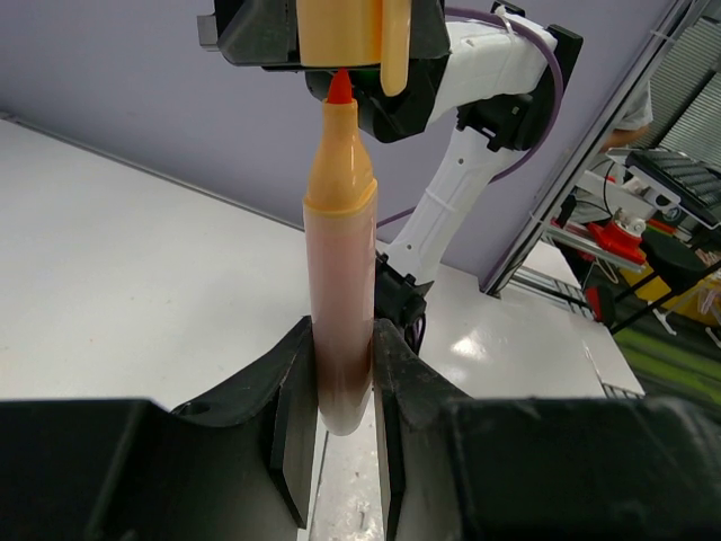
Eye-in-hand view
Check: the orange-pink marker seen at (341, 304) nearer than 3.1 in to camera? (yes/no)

no

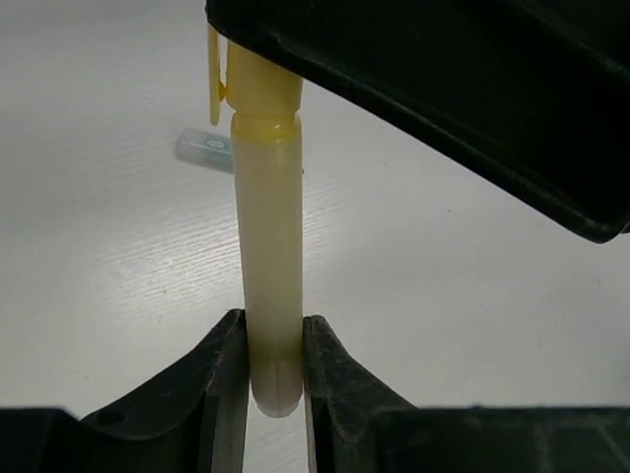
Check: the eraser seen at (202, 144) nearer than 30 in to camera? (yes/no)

yes

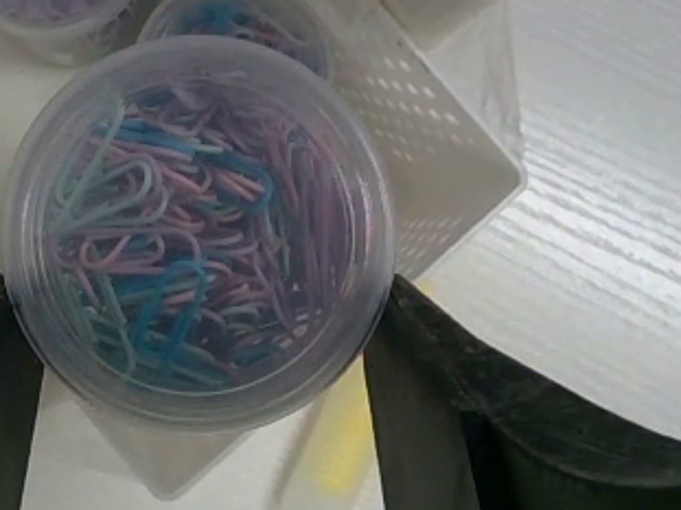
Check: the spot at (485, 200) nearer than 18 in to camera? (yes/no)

yes

